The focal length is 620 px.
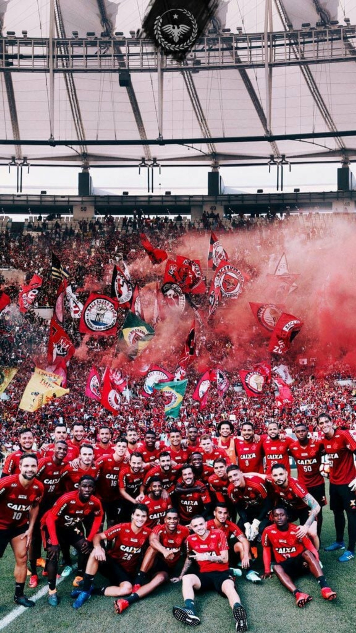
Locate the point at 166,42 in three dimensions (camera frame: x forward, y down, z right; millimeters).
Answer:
(20531, -9106, -396)

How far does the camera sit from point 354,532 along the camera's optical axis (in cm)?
776

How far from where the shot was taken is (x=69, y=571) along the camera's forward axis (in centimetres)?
750

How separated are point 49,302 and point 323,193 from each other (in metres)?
16.5

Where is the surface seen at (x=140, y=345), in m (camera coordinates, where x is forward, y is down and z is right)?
(17.58, 0.84, -1.05)

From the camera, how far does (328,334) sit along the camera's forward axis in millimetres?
28047

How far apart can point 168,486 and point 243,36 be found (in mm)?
22033

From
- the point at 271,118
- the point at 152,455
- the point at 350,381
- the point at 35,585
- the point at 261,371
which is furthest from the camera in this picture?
the point at 271,118

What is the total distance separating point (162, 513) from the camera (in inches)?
294

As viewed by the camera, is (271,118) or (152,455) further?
(271,118)

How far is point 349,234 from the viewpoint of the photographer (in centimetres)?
3092

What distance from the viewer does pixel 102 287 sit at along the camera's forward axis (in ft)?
94.4

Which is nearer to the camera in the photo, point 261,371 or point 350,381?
point 261,371

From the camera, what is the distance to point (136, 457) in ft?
25.6

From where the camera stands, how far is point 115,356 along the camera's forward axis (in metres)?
24.8

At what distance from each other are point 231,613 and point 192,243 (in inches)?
1037

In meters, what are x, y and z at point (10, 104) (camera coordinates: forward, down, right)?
(30.14, -10.36, -8.18)

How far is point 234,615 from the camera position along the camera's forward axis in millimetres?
5805

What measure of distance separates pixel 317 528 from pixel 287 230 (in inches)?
991

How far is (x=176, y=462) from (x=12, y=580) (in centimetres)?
267

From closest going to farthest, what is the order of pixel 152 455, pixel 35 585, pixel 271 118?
1. pixel 35 585
2. pixel 152 455
3. pixel 271 118

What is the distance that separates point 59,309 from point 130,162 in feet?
60.1

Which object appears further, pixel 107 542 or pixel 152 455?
pixel 152 455
